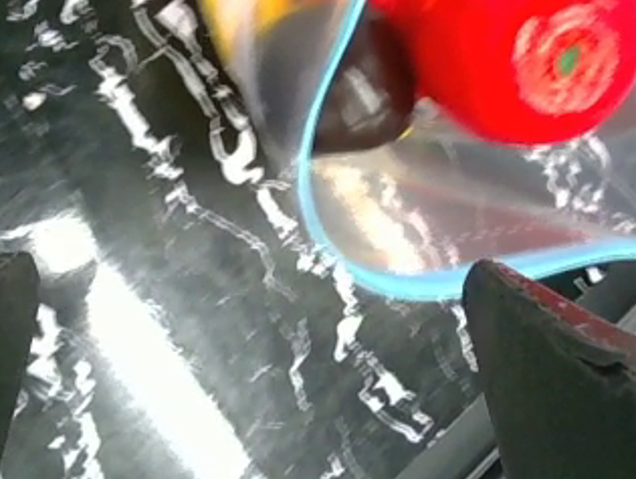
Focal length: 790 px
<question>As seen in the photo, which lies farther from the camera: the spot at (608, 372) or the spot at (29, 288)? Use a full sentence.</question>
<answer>Seen from the camera, of the spot at (608, 372) and the spot at (29, 288) the further one is the spot at (29, 288).</answer>
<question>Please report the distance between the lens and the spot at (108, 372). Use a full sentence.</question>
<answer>By my estimate, the spot at (108, 372) is 14.0 inches from the camera.</answer>
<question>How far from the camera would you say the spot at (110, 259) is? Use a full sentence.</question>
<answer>From where the picture was taken, the spot at (110, 259) is about 14.0 inches away.</answer>
